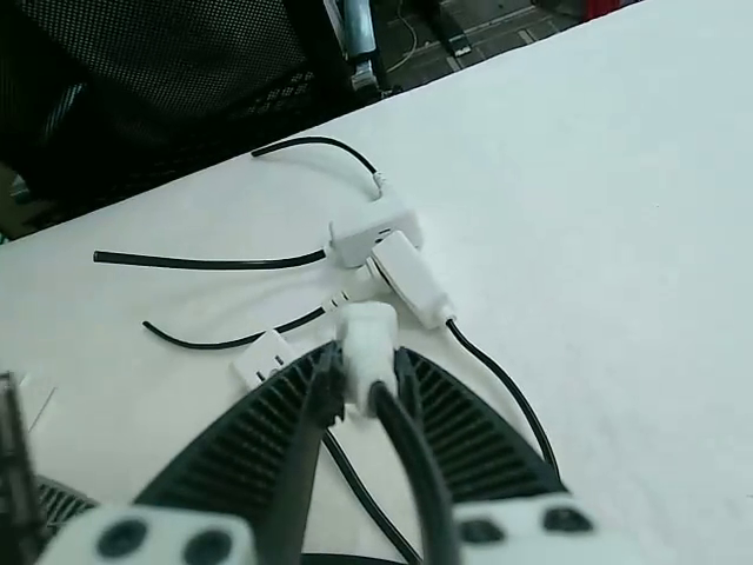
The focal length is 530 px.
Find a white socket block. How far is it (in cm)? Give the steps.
Position in the image: (262, 354)
Edges: (238, 375), (285, 341)
Span in pixels = sqrt((285 - 238)**2 + (375 - 341)**2) = 58 px
Real span ~ 2.9 cm
Distance = focal length * real span / span in pixels = 530 * 2.9 / 58 = 26.5 cm
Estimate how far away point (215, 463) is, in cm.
9.0
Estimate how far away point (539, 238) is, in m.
0.304
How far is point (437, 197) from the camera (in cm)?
34.3
